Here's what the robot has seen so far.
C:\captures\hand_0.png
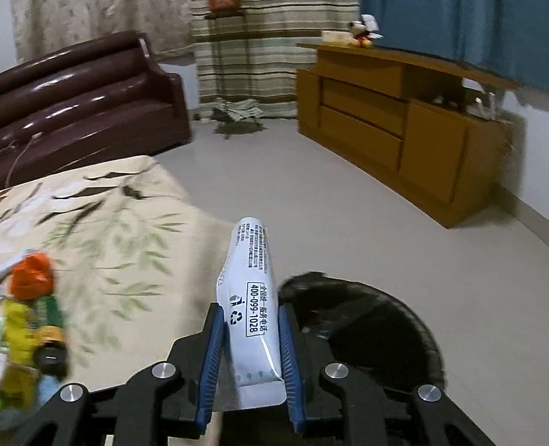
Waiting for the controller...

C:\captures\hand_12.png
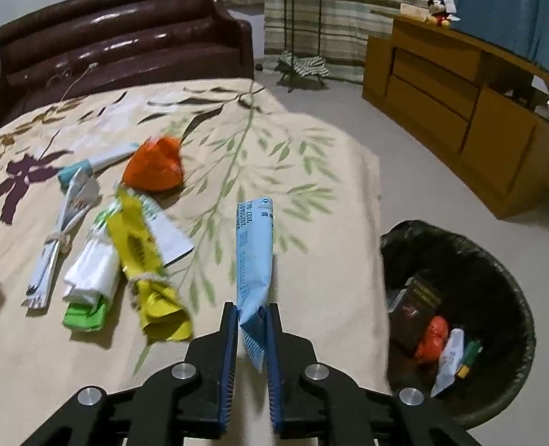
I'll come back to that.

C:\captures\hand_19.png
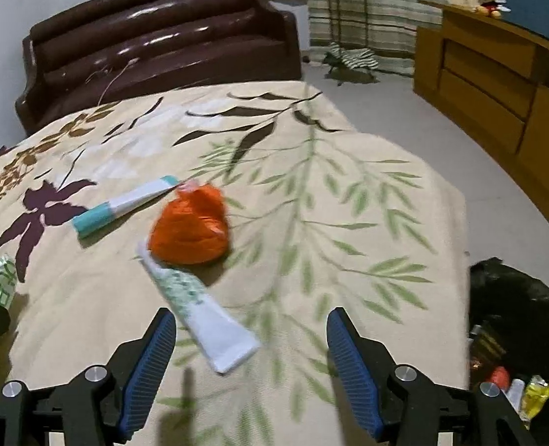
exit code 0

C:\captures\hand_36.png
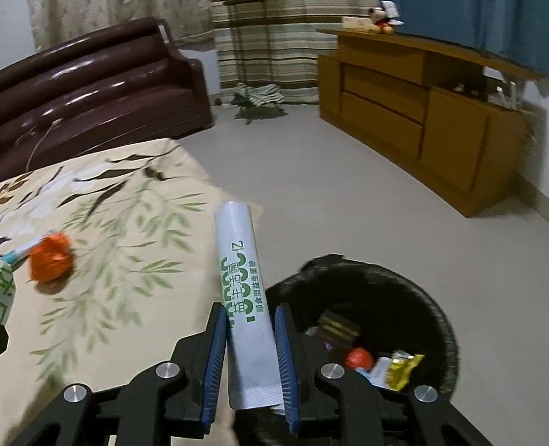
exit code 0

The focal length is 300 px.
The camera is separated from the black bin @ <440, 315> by twenty-nine centimetres.
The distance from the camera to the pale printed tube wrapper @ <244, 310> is twelve centimetres.
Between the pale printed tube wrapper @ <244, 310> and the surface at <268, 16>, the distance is two hundred forty-two centimetres.
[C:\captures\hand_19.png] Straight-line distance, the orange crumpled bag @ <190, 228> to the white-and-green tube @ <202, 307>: four centimetres.
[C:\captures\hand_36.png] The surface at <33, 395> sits fourteen centimetres from the camera.
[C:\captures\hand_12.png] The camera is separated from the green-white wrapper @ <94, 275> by thirteen centimetres.
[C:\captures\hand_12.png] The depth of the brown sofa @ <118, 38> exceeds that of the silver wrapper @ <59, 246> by one hundred fifty-nine centimetres.
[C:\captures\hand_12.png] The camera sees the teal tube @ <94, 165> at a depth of twenty-four centimetres.
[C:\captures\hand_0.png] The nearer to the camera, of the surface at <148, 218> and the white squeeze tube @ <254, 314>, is the white squeeze tube @ <254, 314>.
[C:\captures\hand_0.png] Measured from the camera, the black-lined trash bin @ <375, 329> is thirty-four centimetres away.
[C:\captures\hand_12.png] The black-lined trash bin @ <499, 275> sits thirty centimetres from the camera.
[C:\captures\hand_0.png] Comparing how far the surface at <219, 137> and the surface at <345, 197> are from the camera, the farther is the surface at <219, 137>.
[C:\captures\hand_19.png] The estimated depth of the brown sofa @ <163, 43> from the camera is one hundred eighty centimetres.
